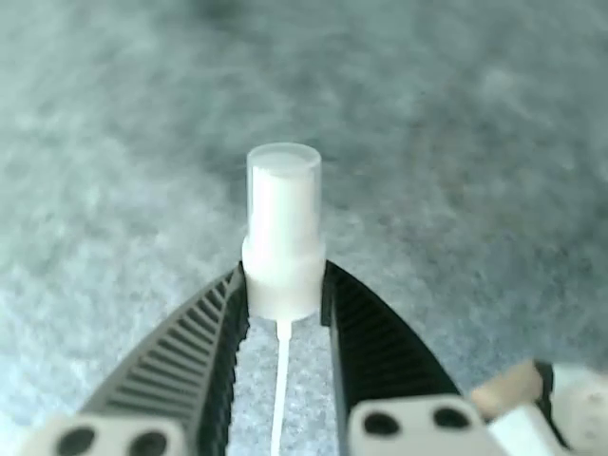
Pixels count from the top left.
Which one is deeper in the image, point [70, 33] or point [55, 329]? point [55, 329]
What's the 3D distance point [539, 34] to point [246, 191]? around 0.103 meters
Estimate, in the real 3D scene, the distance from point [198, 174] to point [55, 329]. around 0.092 meters
